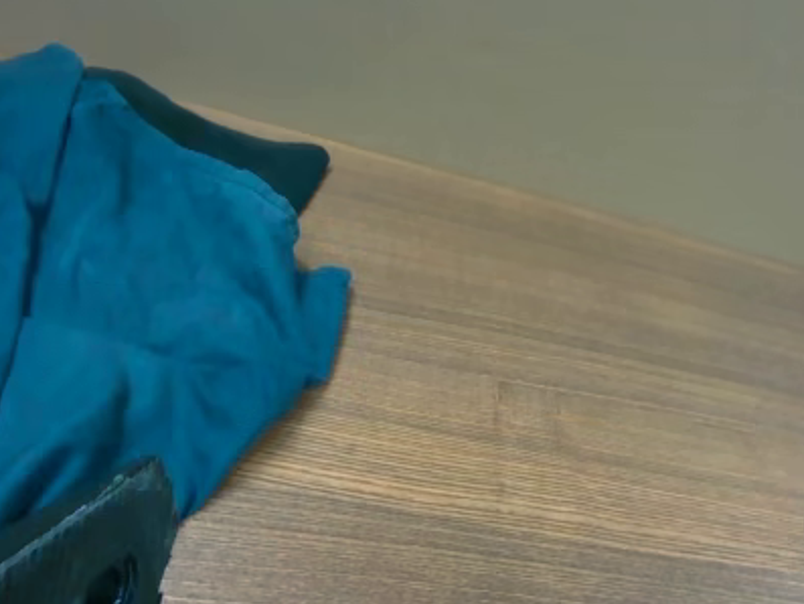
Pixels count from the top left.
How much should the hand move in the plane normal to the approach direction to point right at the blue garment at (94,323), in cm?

left: 19.2 centimeters, down: 9.3 centimeters

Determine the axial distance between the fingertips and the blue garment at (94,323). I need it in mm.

roughly 194 millimeters

